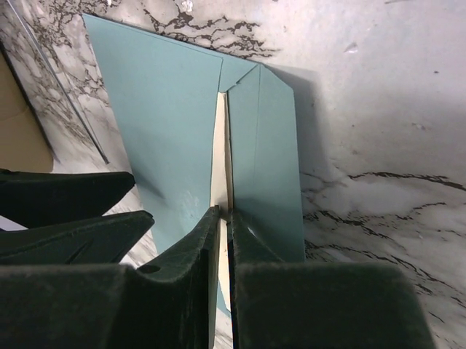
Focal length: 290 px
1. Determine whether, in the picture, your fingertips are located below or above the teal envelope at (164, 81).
below
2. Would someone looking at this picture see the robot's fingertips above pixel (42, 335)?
yes
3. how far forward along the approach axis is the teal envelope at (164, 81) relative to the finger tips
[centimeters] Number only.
3.7
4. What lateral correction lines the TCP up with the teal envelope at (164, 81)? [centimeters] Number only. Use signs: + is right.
-2.7
